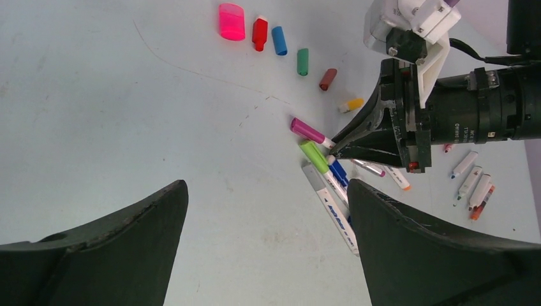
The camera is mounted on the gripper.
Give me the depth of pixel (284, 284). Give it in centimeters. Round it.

26 cm

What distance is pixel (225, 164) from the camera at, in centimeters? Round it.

25 cm

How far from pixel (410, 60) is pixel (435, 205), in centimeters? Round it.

32 cm

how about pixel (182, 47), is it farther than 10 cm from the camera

yes

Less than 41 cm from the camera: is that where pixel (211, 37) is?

yes

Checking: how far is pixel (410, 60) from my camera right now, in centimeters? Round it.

18 cm

